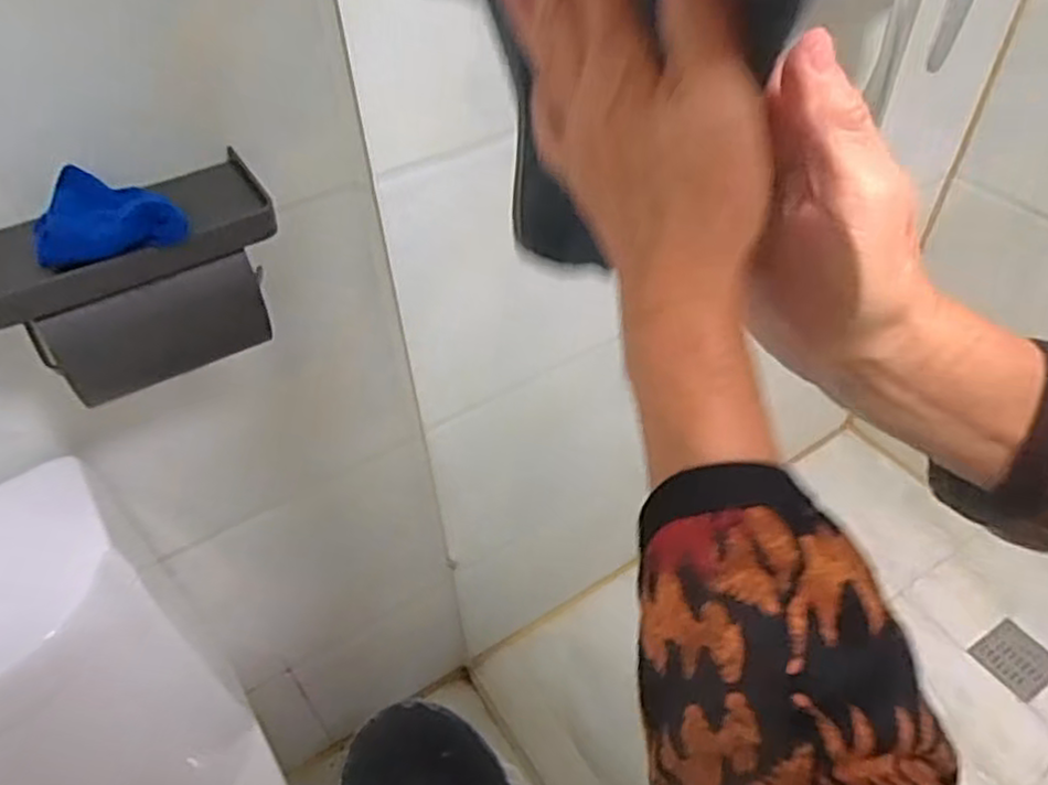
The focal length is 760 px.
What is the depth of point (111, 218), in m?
0.445
